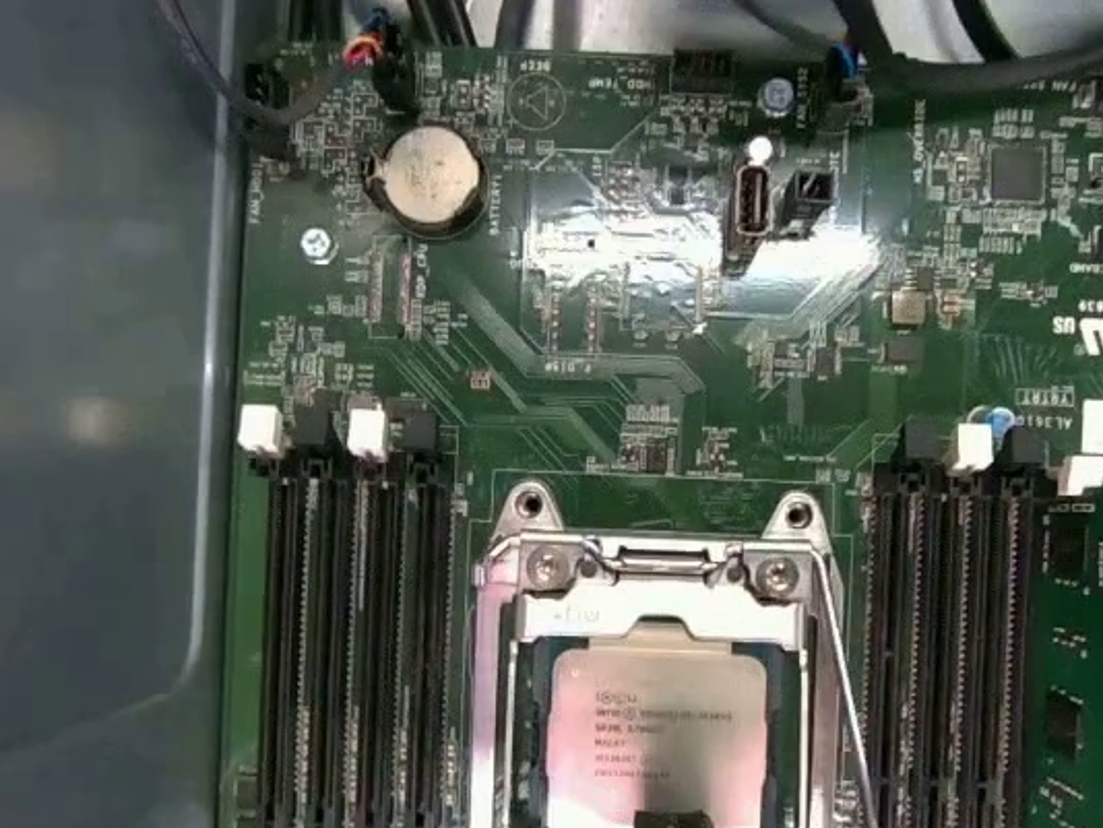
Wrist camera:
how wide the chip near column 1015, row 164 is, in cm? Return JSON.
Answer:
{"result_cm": 1.2}
